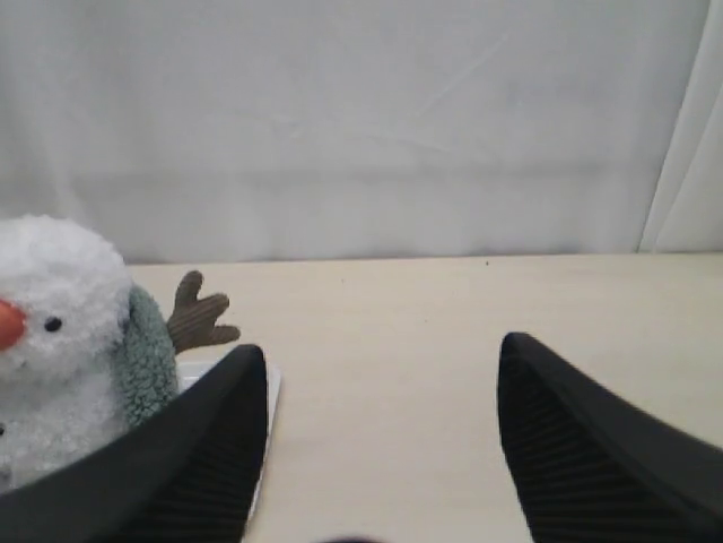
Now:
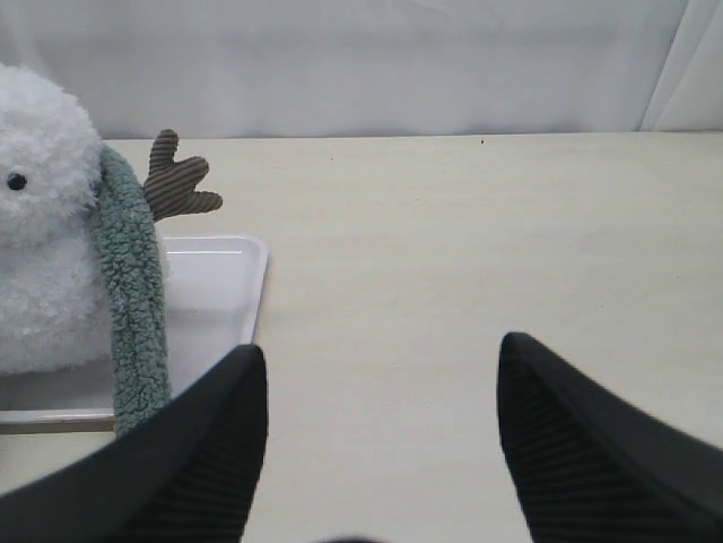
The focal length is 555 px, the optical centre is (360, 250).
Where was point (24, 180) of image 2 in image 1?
[59, 322]
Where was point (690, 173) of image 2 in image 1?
[691, 294]
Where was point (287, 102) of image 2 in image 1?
[301, 228]
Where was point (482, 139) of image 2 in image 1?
[487, 261]
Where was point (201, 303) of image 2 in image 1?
hidden
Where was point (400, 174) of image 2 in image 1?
[409, 296]
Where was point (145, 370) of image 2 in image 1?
hidden
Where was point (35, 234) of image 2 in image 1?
[65, 372]
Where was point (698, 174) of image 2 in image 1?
[699, 295]
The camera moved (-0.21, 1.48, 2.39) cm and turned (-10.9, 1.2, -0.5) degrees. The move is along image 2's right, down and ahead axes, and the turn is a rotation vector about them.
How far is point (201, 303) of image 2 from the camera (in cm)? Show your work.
In image 1: hidden, so can't triangulate
Depth by eye ~ 43.0 cm
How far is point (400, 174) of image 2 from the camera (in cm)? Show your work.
In image 1: (409, 296)
Lens distortion: small
Without the rotation = (409, 296) rotated by (10.9, -1.2, 0.5) degrees = (397, 190)
Shift in y = 190 - 174 = 16 px
Pixels from centre = 190 - 250 = -60 px
Depth = (focal length * move down - pixels from centre * move ahead) / shift = (555 * 1.48 - (-60) * 2.39) / 16 = (821.4 - (-143.4)) / 16 = 964.8 / 16 = 60.3 cm
